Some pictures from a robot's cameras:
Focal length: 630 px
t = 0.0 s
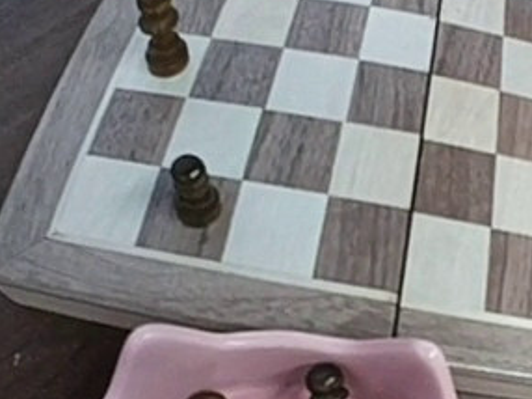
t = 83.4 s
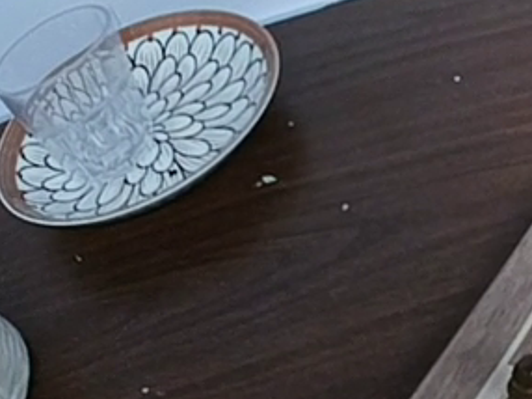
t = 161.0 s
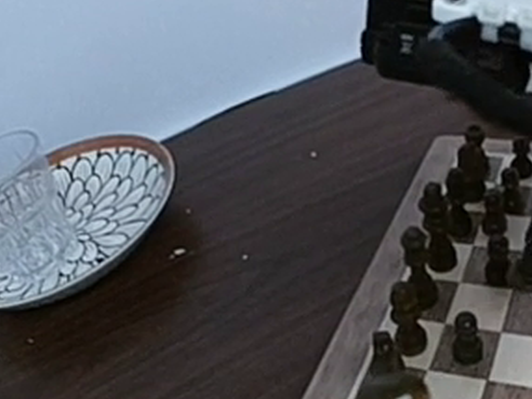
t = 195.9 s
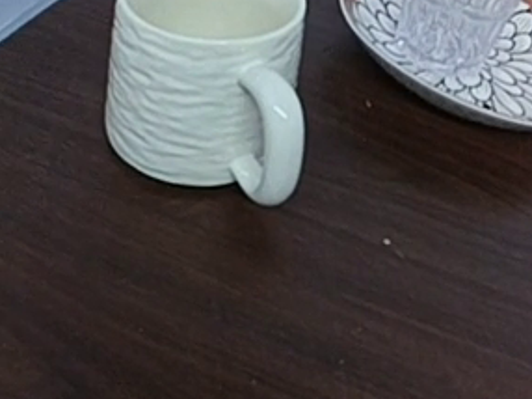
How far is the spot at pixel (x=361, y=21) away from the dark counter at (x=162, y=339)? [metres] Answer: Approximately 0.260 m
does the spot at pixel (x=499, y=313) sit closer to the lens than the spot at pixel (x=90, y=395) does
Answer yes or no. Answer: No
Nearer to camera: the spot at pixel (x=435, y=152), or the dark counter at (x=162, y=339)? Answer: The dark counter at (x=162, y=339)
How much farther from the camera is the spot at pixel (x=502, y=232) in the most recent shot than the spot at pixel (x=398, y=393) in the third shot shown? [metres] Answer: 0.243 m
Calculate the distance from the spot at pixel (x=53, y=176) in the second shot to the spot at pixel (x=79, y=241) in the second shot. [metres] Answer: Approximately 0.059 m
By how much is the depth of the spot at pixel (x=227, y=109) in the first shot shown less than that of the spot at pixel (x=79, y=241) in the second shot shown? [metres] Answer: 0.159 m
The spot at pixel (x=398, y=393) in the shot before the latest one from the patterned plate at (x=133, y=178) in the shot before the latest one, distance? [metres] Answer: Approximately 0.469 m
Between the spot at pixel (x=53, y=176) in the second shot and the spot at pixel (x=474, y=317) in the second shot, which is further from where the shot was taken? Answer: The spot at pixel (x=53, y=176) in the second shot
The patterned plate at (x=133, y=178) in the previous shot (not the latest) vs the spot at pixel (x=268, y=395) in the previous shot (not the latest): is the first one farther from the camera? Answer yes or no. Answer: Yes
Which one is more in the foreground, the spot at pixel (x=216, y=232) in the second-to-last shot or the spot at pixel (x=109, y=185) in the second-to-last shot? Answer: The spot at pixel (x=216, y=232) in the second-to-last shot
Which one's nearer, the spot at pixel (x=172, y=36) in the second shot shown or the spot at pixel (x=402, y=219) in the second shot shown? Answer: The spot at pixel (x=402, y=219) in the second shot shown
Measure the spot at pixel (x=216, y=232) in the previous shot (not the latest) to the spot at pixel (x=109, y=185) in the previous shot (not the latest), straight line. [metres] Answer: Approximately 0.131 m
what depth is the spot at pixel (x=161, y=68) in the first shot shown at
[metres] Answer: Approximately 0.235 m
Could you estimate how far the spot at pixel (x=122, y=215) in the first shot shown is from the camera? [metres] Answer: Approximately 0.212 m
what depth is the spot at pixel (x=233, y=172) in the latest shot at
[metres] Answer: Approximately 0.305 m
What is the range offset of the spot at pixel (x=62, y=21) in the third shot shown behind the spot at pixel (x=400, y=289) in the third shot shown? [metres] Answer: Approximately 0.266 m
